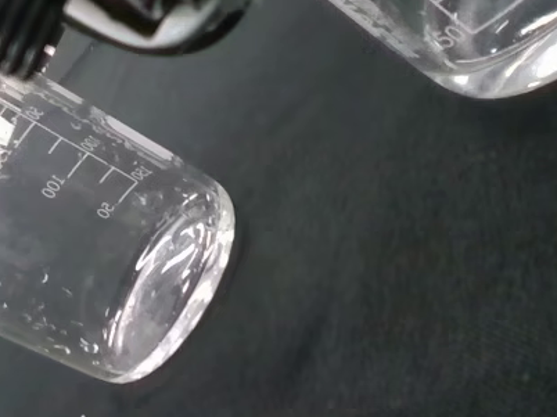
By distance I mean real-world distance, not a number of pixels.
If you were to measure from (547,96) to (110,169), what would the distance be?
0.12 meters

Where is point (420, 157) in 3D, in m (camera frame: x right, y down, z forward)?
(0.029, -0.010, 0.171)

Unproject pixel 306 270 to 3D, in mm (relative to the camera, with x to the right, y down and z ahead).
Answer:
(6, 14, 186)

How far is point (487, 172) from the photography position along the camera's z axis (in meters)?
0.15

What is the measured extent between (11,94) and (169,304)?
68 millimetres

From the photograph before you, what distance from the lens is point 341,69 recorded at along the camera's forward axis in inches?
8.83

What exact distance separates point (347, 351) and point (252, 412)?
1.14 inches

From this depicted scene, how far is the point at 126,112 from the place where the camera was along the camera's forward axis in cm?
40.0

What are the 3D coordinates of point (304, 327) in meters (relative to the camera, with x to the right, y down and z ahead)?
(0.005, 0.025, 0.174)

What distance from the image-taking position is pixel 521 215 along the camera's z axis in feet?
0.45

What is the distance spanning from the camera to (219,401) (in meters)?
0.19

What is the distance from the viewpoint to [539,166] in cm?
14.0

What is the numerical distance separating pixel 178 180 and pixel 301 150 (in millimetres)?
37

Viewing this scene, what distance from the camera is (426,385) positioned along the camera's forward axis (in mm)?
136

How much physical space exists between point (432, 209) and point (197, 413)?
2.98 inches

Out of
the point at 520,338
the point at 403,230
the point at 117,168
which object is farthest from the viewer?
the point at 117,168

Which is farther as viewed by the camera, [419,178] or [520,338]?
[419,178]

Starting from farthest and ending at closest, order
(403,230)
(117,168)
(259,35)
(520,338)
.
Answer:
1. (259,35)
2. (117,168)
3. (403,230)
4. (520,338)

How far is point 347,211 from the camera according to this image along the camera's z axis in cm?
18.4

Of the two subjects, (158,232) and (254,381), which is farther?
(158,232)

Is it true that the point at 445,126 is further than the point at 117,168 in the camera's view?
No

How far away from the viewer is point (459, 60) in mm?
144

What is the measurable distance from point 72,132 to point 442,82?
103mm
